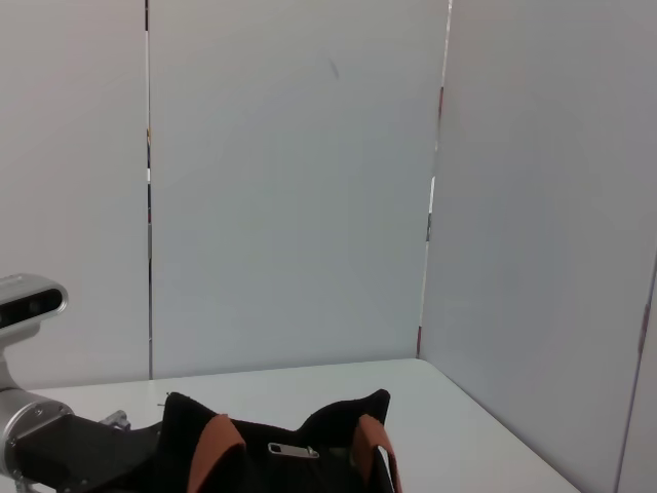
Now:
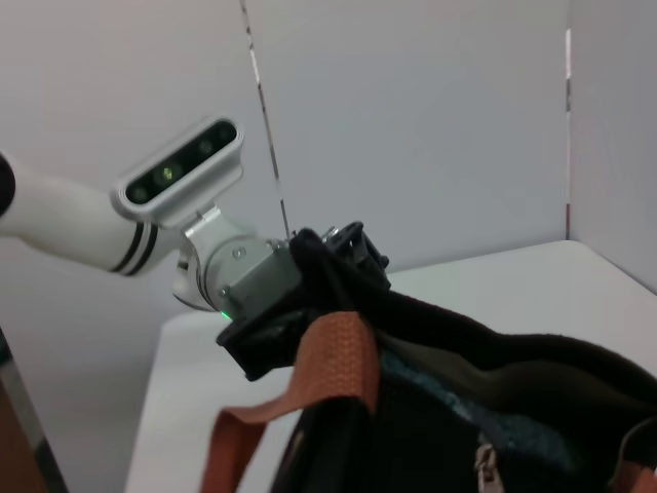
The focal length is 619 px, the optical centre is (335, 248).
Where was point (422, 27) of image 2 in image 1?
[310, 145]
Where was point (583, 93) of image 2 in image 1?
[441, 228]
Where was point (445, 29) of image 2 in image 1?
[330, 150]
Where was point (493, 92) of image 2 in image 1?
[365, 213]
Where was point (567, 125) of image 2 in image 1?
[425, 254]
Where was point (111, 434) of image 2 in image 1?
out of view
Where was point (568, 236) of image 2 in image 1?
[418, 356]
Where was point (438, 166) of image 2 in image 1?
[310, 272]
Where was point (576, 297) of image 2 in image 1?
[421, 409]
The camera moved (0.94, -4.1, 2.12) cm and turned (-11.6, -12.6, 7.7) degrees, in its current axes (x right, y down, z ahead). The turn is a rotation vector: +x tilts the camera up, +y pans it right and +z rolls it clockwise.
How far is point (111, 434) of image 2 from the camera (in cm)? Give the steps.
Same point in image 1: out of view, so can't triangulate
Depth: about 91.1 cm
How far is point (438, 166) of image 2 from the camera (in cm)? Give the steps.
Same point in image 1: (310, 272)
Lens distortion: small
Without the rotation = (310, 272) rotated by (11.6, 12.6, -7.7) degrees = (443, 139)
Parallax in y = 139 - 166 = -27 px
Pixels from centre = 139 - 248 = -109 px
Depth = (focal length * move down - pixels from centre * move ahead) / parallax = (619 * (-4.1) - (-109) * 2.12) / (-27) = (-2537.9 - (-231.08)) / (-27) = -2306.82 / (-27) = 85.4 cm
